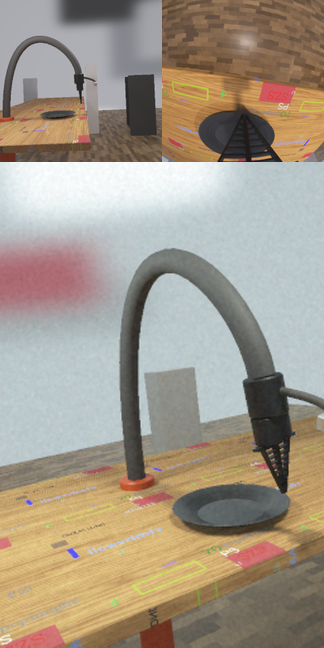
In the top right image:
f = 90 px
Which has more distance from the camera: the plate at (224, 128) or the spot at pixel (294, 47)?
The spot at pixel (294, 47)
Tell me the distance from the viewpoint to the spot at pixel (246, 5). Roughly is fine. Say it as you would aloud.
Seven hundred fifty-four millimetres
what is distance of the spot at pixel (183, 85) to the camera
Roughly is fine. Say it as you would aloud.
Two hundred eleven millimetres
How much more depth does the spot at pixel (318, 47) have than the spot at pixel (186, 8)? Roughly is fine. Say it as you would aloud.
One hundred twenty-six millimetres
